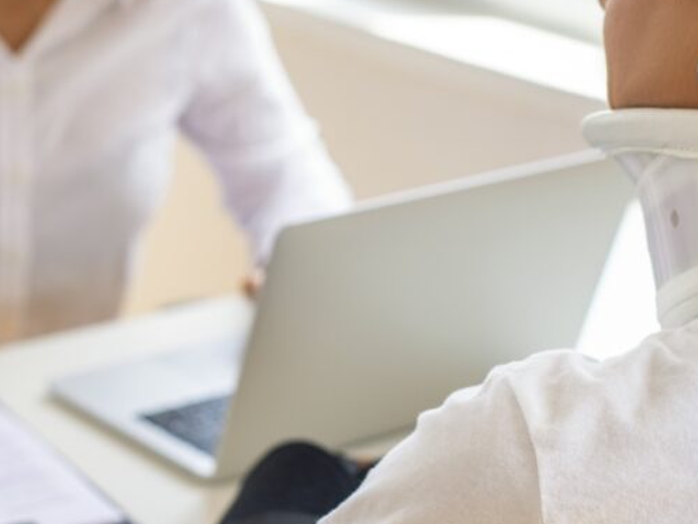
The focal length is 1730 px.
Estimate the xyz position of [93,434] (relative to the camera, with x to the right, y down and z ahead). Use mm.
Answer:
(-221, 149, 1510)

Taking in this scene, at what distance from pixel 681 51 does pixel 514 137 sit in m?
1.25

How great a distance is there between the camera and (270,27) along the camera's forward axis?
8.98 ft

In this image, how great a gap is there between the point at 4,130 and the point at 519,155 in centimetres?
66

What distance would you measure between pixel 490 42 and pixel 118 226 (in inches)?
22.8

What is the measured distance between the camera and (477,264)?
4.55 feet

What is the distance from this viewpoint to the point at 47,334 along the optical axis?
206 centimetres

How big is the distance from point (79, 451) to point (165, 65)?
2.20ft

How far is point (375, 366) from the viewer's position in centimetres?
143

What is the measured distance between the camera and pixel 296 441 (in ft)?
4.39

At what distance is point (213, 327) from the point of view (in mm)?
1725

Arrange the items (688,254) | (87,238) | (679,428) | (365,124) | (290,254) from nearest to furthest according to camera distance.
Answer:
1. (679,428)
2. (688,254)
3. (290,254)
4. (87,238)
5. (365,124)

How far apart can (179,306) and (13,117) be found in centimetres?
30

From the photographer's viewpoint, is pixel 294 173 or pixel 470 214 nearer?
pixel 470 214

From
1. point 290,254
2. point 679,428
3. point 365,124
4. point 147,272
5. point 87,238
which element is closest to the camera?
point 679,428

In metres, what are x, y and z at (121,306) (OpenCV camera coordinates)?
(-0.28, 0.05, 2.12)

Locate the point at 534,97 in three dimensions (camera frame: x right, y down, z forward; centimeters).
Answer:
(23, -20, 213)

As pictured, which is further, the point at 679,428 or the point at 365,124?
the point at 365,124

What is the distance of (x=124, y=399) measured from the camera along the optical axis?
156 centimetres

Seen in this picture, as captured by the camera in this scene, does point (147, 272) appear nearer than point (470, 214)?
No

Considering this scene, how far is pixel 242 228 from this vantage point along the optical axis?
2.11 meters

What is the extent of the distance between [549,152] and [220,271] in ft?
3.28

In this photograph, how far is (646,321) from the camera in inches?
60.6
